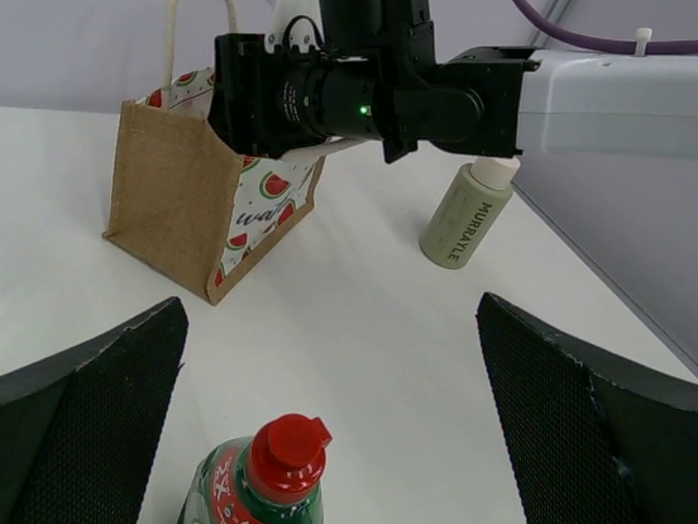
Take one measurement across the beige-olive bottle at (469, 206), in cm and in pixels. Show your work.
Actual size ≈ 6.6 cm
Opposite edges: (446, 191), (492, 222)
Size in the image = √((492 - 446)² + (222 - 191)²) = 55 px
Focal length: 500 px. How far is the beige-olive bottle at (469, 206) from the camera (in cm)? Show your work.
Distance from the camera = focal length × actual size / size in the image = 500 × 6.6 / 55 = 60.0 cm
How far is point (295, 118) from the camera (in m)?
0.38
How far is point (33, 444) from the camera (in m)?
0.08
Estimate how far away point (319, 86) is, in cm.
35.6
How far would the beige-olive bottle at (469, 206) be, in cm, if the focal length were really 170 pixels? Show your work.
Distance from the camera = focal length × actual size / size in the image = 170 × 6.6 / 55 = 20.4 cm
